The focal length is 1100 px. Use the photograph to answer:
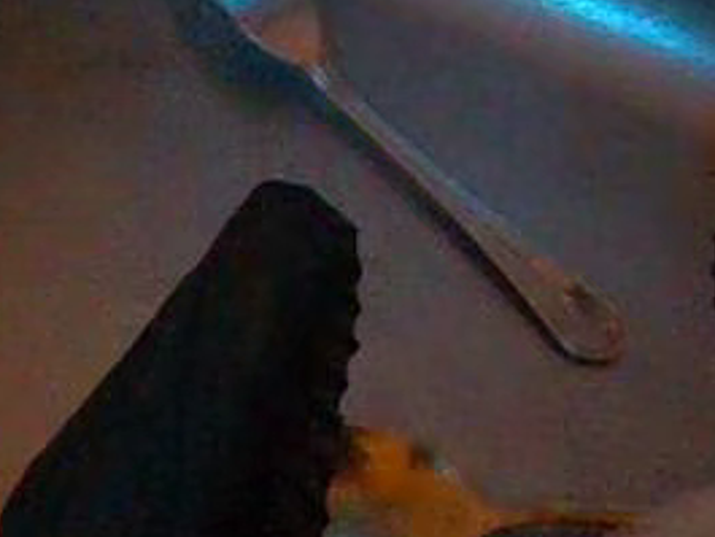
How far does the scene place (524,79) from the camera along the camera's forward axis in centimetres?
32.8

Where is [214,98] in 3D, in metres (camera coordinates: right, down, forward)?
(-0.043, -0.052, 0.331)

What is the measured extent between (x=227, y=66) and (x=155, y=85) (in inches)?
0.89

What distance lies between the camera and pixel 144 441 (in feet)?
0.232

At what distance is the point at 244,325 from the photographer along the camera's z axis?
80 mm

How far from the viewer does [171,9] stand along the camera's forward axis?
1.134 ft

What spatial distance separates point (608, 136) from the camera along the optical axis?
31.8 cm

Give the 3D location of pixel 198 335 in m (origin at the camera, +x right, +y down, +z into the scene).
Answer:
(-0.011, 0.005, 0.079)

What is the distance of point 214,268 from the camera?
0.288ft

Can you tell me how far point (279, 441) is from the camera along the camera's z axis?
3.04 inches

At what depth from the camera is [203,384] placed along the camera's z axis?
7.5 cm

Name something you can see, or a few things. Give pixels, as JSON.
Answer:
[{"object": "fork", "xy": [562, 308]}, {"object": "spoon", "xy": [400, 524]}]
